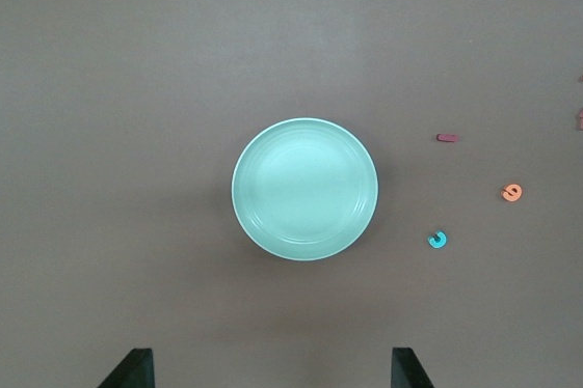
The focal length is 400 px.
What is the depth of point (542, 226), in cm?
59.9
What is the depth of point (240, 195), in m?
0.553
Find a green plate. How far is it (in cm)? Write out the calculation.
Location: (303, 182)
Endpoints: (232, 188), (377, 188)
Size in pixels = 377 − 232 = 145 px
Physical size ≈ 19.7 cm
Depth = focal length × physical size / size in pixels = 400 × 19.7 / 145 = 54.3 cm
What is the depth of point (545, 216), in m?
0.595
